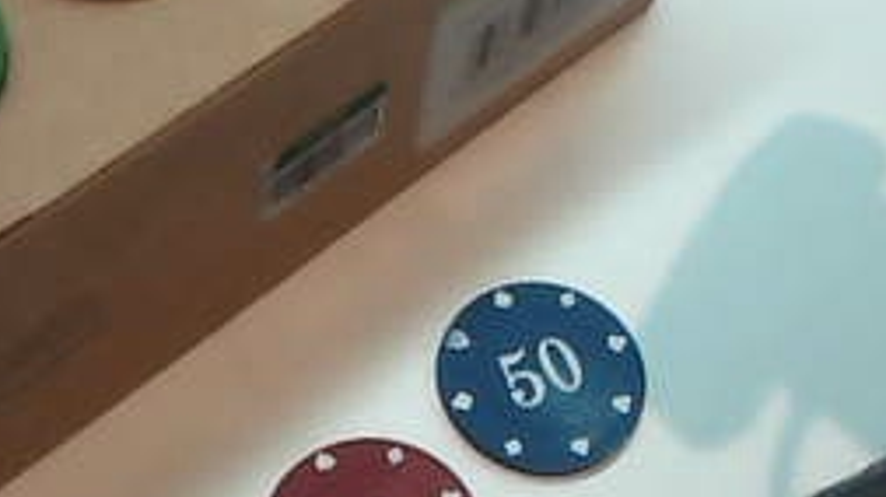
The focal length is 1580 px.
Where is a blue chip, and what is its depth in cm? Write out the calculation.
Location: (537, 372)
Opposite edges: (451, 333), (635, 425)
Size in the image = √((635 − 451)² + (425 − 333)²) = 206 px
Real size ≈ 3.8 cm
Depth = focal length × real size ÷ size in the image = 1580 × 3.8 ÷ 206 = 29.1 cm
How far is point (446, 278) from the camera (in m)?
0.295
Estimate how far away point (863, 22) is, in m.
0.337
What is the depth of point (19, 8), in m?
0.225
